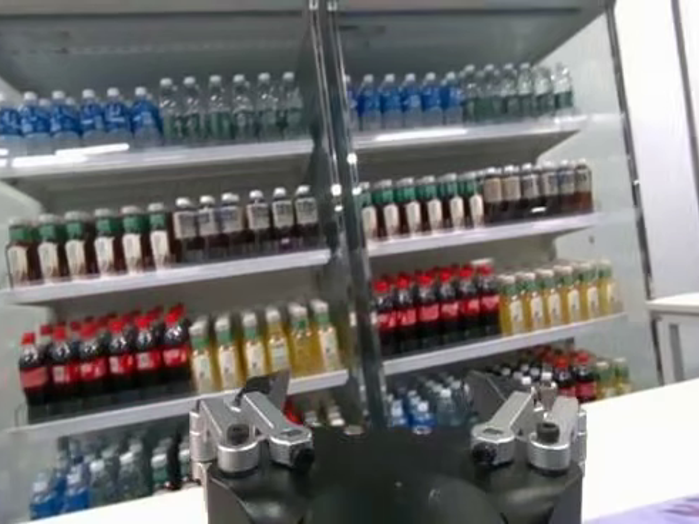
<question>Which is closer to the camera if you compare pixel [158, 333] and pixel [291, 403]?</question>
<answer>Pixel [158, 333] is closer to the camera.</answer>
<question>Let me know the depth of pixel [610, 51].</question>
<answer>5.1 ft from the camera.</answer>
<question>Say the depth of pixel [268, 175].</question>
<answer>Somewhere near 5.1 ft.</answer>
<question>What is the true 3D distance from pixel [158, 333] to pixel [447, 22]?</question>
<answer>Straight line: 4.3 ft.</answer>
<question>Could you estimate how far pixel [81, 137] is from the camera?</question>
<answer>The camera is 4.3 ft from pixel [81, 137].</answer>
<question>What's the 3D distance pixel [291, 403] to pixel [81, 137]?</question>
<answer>Estimated: 3.3 ft.</answer>
